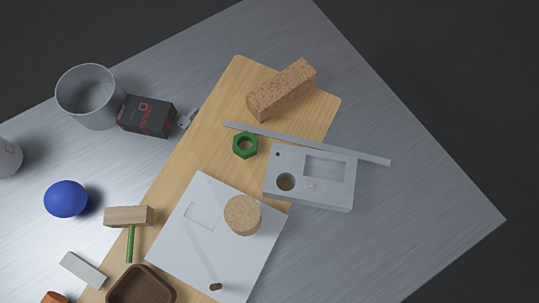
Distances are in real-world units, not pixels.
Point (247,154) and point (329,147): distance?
around 13.6 cm

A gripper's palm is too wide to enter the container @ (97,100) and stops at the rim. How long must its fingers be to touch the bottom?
around 5.6 cm

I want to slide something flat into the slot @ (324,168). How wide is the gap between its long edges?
around 3.4 cm

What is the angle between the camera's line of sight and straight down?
around 20°

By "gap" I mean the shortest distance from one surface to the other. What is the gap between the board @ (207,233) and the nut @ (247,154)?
around 5.1 cm

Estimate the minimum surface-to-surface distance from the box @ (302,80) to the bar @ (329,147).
around 0.8 cm

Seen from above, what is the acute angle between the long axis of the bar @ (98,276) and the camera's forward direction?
around 59°

